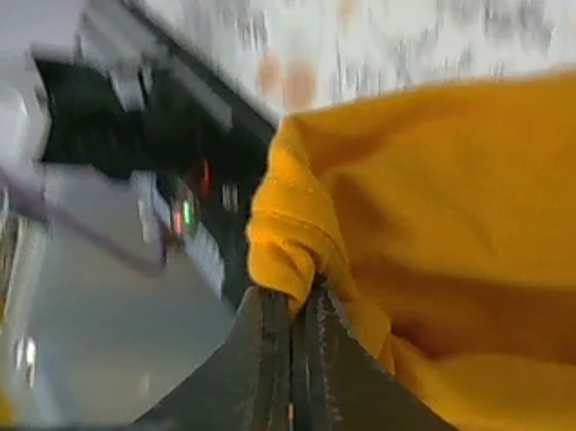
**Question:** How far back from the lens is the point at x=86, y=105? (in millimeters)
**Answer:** Approx. 508 millimeters

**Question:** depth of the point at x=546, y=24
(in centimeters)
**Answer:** Approx. 35.2 centimeters

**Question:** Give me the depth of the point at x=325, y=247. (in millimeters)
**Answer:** Approx. 142 millimeters

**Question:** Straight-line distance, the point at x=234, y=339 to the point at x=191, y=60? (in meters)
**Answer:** Approx. 0.546 meters

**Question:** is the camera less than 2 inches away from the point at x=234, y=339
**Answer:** No

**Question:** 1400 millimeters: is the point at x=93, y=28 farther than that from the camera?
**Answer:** No

